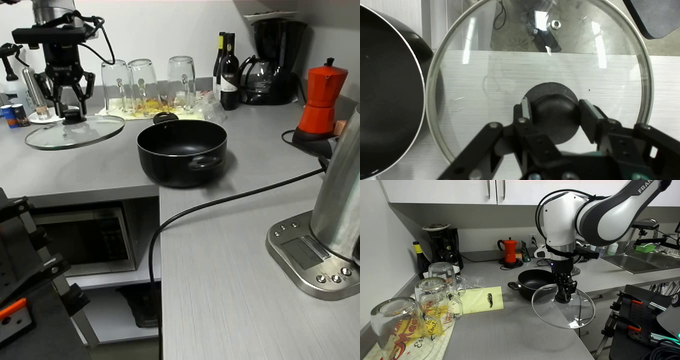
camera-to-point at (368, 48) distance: 11.8 inches.
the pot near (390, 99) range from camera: 12.4 inches.
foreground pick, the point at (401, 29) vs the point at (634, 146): The point at (634, 146).
